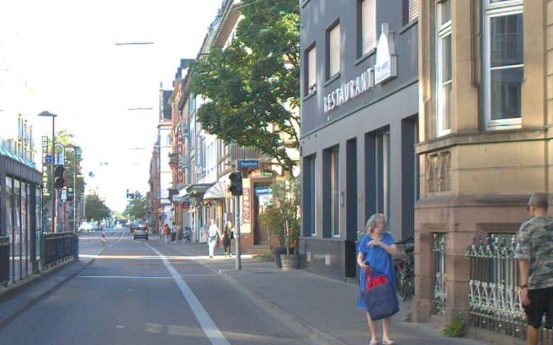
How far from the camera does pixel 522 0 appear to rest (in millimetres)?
14751

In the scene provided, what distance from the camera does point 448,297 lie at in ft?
52.2

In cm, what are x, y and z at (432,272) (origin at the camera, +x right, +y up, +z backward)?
(233, -144, -1638)

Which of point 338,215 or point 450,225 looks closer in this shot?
point 450,225

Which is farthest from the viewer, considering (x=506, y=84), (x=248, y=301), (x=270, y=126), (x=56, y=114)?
(x=270, y=126)

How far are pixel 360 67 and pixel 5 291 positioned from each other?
1029 centimetres

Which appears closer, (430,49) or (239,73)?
(430,49)

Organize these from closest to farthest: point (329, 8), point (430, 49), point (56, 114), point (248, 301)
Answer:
1. point (430, 49)
2. point (248, 301)
3. point (329, 8)
4. point (56, 114)

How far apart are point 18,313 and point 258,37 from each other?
90.6 ft

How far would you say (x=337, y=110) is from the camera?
28.3 meters

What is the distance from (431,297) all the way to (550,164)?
3.08 metres

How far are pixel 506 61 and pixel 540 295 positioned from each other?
8482 millimetres

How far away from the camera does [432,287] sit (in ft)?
53.7

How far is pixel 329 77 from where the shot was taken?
2874 cm

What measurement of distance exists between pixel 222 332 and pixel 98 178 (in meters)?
58.1

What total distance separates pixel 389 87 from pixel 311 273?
7.09 m

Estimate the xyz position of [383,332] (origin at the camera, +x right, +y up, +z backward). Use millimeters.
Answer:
(1352, -1948, -13791)

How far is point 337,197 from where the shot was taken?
3000cm

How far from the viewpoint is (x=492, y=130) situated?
14652 millimetres

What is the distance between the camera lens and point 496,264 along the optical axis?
14679 mm

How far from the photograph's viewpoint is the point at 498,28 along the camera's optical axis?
17520mm

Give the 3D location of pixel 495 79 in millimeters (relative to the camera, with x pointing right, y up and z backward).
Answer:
(3428, 1385, -17490)

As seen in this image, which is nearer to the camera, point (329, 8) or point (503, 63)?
point (503, 63)
